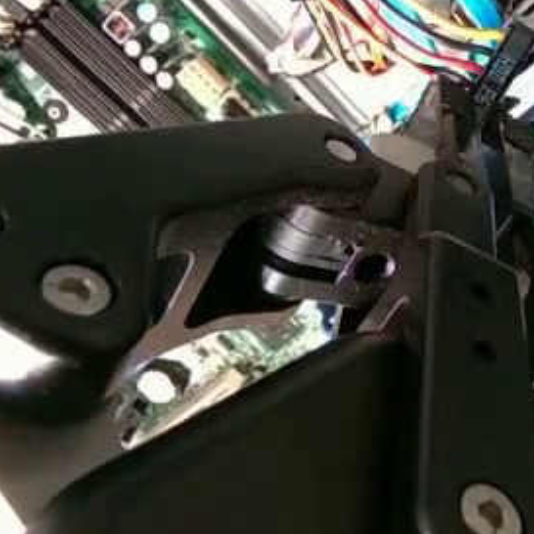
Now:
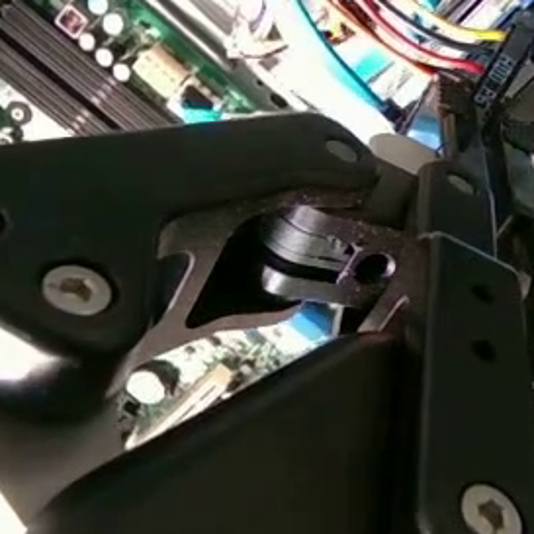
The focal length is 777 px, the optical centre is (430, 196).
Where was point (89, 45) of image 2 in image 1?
[134, 52]
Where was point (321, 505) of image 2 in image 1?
on the gripper
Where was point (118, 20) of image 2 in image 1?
[165, 29]
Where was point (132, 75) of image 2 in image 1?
[174, 84]
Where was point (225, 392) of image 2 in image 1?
[232, 394]
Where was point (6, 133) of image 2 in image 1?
[40, 130]
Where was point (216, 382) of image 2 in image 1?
[228, 385]
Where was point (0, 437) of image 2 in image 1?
on the gripper
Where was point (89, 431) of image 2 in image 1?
on the gripper
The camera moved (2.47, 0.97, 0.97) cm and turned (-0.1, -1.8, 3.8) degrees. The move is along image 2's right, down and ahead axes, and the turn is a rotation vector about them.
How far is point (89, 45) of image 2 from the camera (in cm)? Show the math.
Match in image 1: (134, 52)
Lens distortion: small
Corrected for the turn = (134, 52) rotated by (0.1, 1.8, -3.8) degrees = (153, 71)
Shift in x = 153 − 89 = 64 px
Pixels from centre = 153 − 430 = -277 px
Depth = (focal length × move right − pixels from centre × move ahead) / shift = (777 × 2.47 − (-277) × 0.97) / 64 = (1919.19 − (-268.69)) / 64 = 2187.88 / 64 = 34.2 cm
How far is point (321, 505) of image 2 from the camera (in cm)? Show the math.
Match in image 1: it moves with the camera, so can't triangulate
Depth by eye ≈ 6.6 cm
